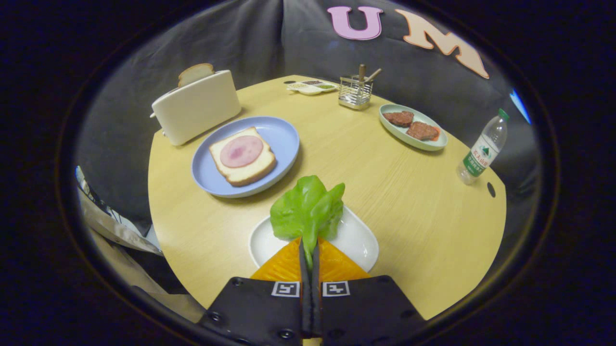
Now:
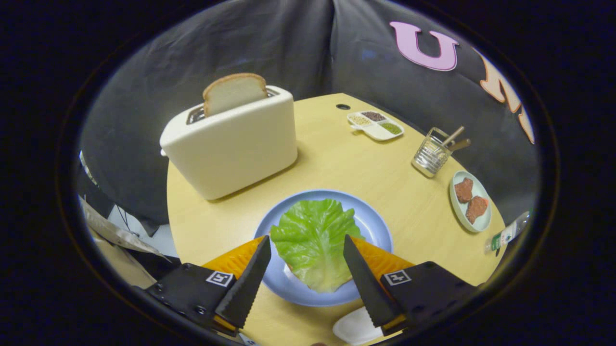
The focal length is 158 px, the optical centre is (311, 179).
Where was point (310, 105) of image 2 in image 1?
[262, 85]
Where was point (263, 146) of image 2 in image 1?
[212, 100]
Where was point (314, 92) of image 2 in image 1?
[270, 77]
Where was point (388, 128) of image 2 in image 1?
[321, 87]
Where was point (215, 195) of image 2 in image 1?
[182, 141]
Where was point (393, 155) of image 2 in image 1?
[323, 102]
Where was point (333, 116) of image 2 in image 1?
[279, 87]
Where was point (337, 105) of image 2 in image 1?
[284, 82]
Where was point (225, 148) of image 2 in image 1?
[190, 102]
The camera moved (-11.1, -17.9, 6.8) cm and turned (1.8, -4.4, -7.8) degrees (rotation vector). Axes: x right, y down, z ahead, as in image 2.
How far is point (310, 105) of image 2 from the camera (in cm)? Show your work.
In image 1: (262, 85)
Lens distortion: too large to triangulate
Depth ≈ 54.4 cm
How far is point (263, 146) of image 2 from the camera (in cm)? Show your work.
In image 1: (212, 100)
Lens distortion: too large to triangulate
Depth ≈ 23.6 cm
